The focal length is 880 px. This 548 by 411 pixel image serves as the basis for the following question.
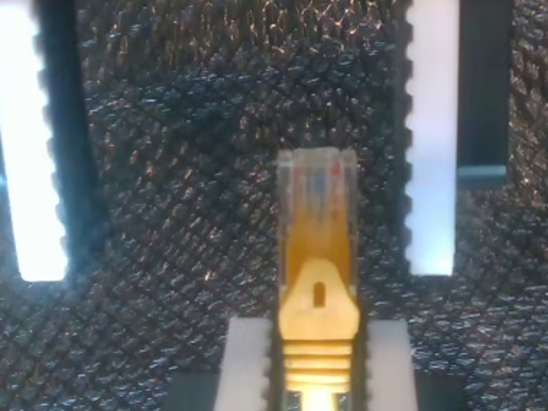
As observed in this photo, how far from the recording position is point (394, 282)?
0.41m

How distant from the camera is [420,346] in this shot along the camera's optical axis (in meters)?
0.41

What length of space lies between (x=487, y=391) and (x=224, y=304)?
0.416 feet

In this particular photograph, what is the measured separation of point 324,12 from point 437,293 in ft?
0.49

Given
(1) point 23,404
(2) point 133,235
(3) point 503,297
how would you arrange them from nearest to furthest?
(1) point 23,404 < (3) point 503,297 < (2) point 133,235

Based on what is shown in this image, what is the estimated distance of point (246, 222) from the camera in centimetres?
42.6

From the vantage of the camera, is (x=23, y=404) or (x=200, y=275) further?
(x=200, y=275)

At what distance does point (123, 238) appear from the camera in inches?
17.07

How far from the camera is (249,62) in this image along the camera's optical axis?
1.437 feet

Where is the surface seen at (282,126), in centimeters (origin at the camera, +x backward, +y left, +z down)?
(-43.1, -0.4, -3.9)

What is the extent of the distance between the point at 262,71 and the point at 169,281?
11.2 centimetres

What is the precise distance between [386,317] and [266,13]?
0.16 meters

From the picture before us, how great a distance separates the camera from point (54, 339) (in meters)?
0.43

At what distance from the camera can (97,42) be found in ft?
1.48

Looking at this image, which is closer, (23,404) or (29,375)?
(23,404)

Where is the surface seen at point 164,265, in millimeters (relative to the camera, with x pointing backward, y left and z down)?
(-429, 52, 29)

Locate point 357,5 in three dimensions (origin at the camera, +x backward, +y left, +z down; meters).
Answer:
(-0.436, -0.042, -0.101)

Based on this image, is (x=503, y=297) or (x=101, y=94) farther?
(x=101, y=94)

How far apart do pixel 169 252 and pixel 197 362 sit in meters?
0.05

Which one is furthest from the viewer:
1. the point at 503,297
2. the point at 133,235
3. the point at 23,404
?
the point at 133,235

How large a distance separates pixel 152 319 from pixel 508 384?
0.17 metres

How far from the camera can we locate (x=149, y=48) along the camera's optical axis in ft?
1.46

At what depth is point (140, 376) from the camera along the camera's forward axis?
42.1cm
